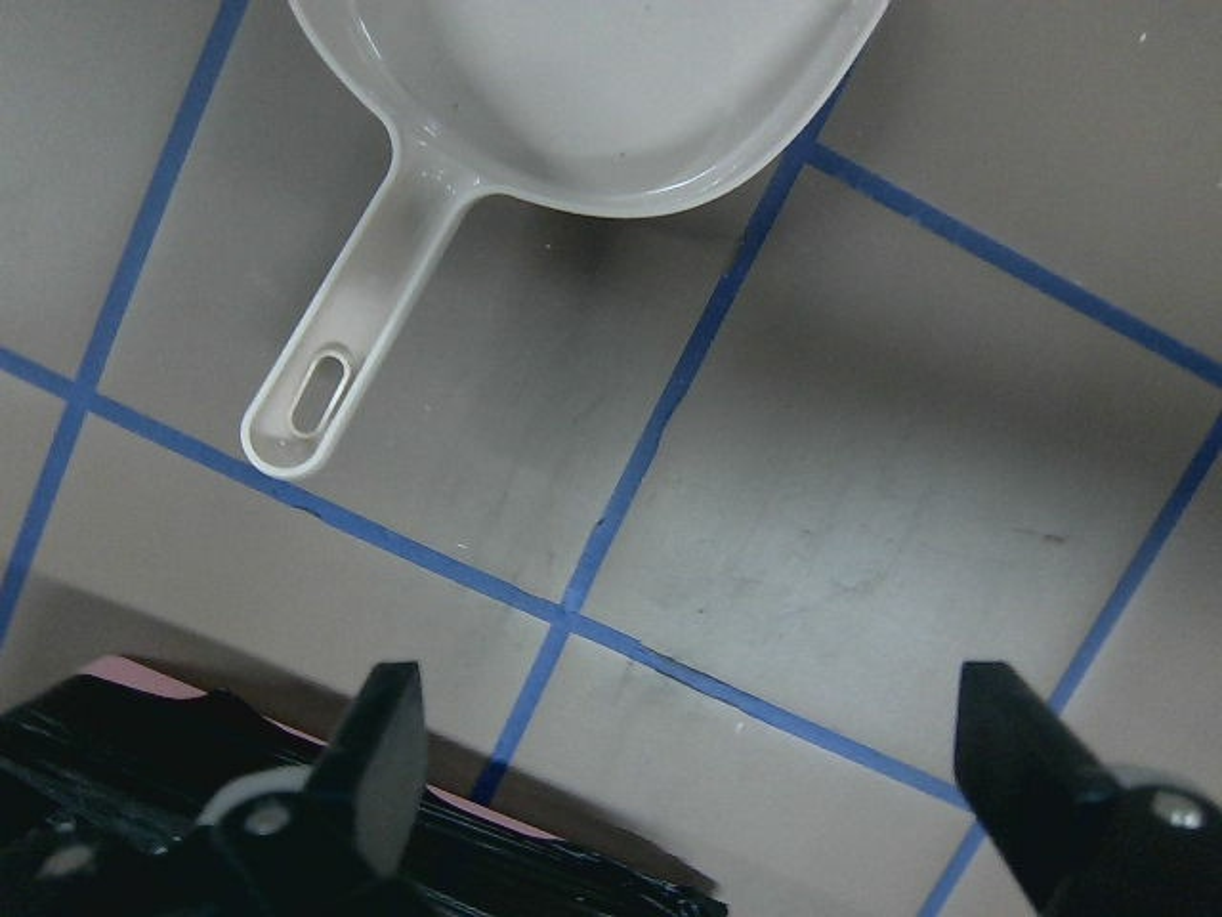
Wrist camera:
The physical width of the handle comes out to 3 cm.
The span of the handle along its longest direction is 14 cm.
